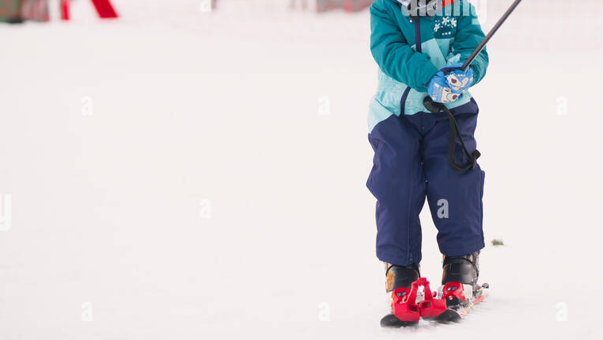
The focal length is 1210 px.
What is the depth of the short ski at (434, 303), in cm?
329.5
